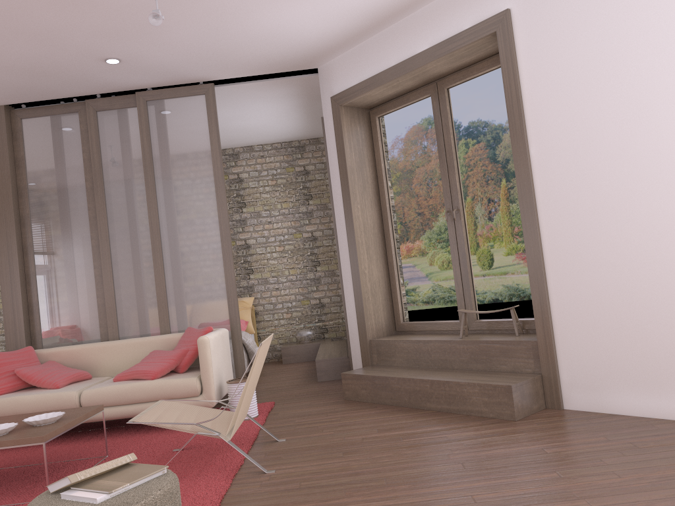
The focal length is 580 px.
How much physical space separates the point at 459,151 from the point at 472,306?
1.36 metres

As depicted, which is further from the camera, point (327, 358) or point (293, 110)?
point (293, 110)

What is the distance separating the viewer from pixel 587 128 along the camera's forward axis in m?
3.84

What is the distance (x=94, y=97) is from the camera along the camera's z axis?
6124mm

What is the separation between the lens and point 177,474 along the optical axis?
3.57 metres

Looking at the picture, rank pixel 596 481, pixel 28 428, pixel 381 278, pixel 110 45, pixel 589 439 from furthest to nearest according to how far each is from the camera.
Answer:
pixel 381 278, pixel 110 45, pixel 28 428, pixel 589 439, pixel 596 481

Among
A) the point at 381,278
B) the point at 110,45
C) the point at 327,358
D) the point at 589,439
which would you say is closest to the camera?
the point at 589,439

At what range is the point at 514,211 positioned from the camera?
4.72 metres

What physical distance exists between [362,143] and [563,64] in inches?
89.3

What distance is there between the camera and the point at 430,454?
3426mm

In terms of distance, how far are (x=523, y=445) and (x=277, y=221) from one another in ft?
19.4

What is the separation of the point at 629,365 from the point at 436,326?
1.91 meters

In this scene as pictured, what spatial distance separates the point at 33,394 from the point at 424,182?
150 inches

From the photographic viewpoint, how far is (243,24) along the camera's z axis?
477cm

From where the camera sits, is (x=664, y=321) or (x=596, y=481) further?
(x=664, y=321)

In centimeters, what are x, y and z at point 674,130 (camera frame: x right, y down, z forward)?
(199, -72, 345)

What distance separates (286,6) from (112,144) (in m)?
2.52

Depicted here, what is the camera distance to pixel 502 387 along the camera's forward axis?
13.1 ft

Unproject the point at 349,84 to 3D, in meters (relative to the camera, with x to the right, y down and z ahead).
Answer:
(0.11, -1.61, 5.59)

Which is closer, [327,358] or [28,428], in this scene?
[28,428]

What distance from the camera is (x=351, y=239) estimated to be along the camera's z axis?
18.5ft

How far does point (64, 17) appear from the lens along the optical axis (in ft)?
14.2

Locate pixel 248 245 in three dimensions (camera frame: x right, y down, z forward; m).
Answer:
(-1.33, -0.11, 8.71)
